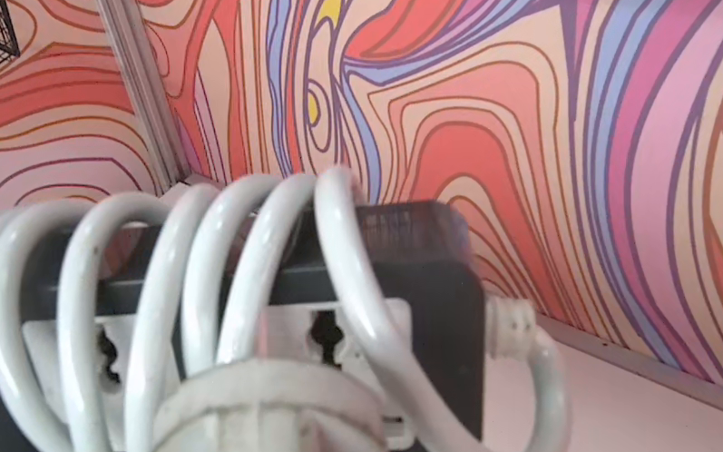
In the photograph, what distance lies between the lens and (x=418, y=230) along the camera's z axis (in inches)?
5.30

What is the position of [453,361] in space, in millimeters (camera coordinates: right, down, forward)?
(18, 27, 128)

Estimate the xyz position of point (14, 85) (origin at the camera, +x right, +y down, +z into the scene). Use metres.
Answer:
(-0.395, -0.147, 0.667)

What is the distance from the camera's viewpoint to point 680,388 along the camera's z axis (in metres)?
0.540

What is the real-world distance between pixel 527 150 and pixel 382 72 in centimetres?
15.0

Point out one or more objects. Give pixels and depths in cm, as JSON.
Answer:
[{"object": "black power strip", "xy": [439, 282], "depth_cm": 12.4}]

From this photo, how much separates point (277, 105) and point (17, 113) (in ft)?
0.981

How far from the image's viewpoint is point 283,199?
12.7cm

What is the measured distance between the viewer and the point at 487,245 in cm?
63.6

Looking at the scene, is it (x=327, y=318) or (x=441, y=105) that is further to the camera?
(x=441, y=105)

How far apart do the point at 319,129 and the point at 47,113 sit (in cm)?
32.8

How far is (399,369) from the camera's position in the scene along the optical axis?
0.111 metres

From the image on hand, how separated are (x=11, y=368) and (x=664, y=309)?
1.834 feet

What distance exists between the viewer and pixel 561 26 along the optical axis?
0.503 meters

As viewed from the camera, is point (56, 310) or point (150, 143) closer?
point (56, 310)

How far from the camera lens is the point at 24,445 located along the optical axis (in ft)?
0.408

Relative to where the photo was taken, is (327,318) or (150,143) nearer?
(327,318)

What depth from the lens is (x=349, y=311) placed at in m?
0.113
